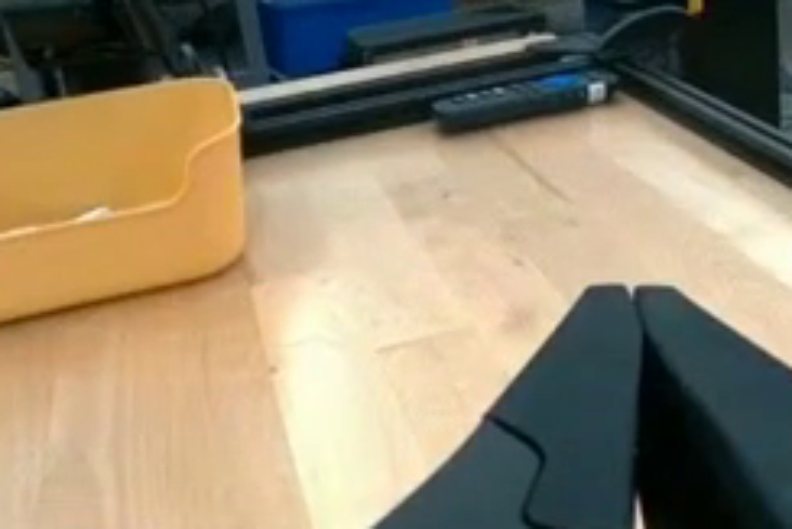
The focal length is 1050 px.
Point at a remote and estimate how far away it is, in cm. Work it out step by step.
Pixel: (576, 89)
Endpoints: (437, 118), (612, 83)
Span in pixels = sqrt((612 - 437)**2 + (118 - 83)**2) = 178 px
Physical span ~ 13.1 cm
Distance = focal length * physical span / span in pixels = 1050 * 13.1 / 178 = 77.3 cm
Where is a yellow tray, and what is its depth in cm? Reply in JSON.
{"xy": [115, 228], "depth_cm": 52.5}
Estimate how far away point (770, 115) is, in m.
2.793
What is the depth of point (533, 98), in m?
0.753
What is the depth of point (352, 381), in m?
0.451
